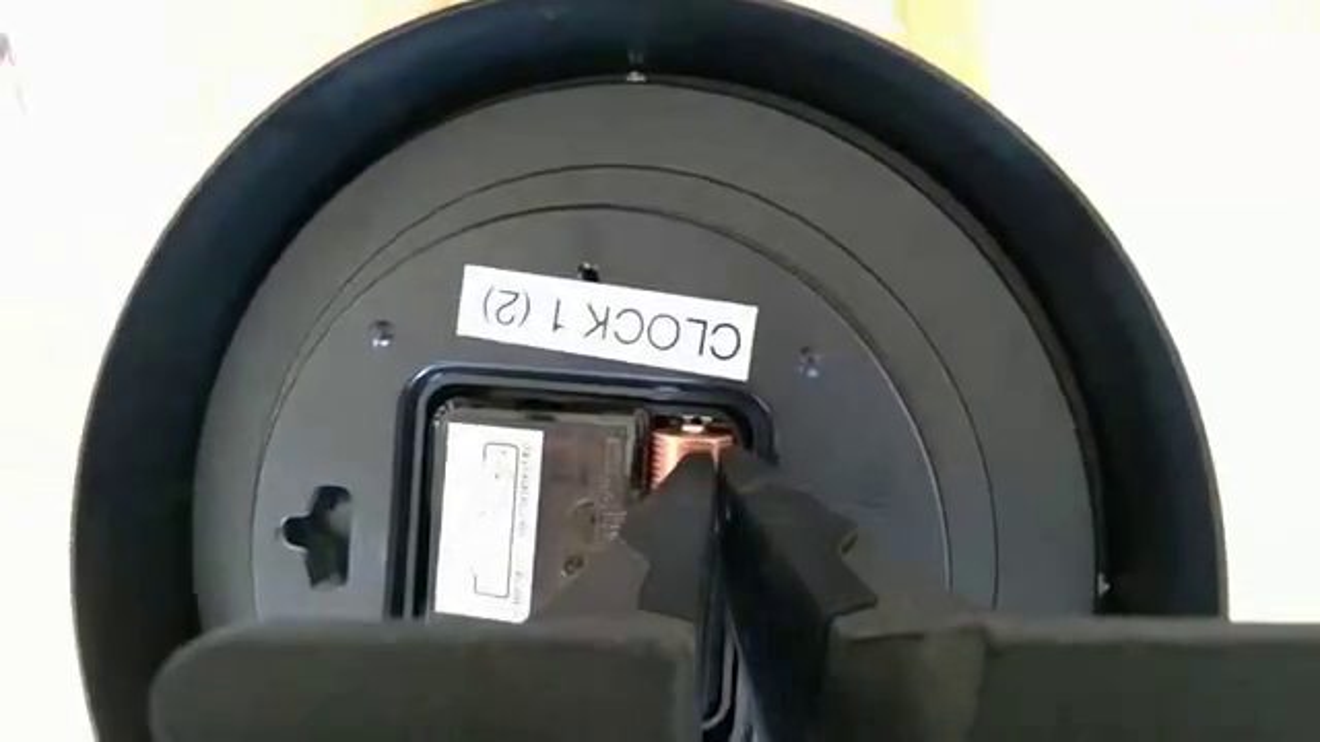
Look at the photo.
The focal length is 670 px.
Query: Width of the white label at pixel (584, 318) please. Use centimeters.
Result: 1.3
Query: What's the real length of the white label at pixel (584, 318), longest dimension (centimeters)?
Result: 5.5
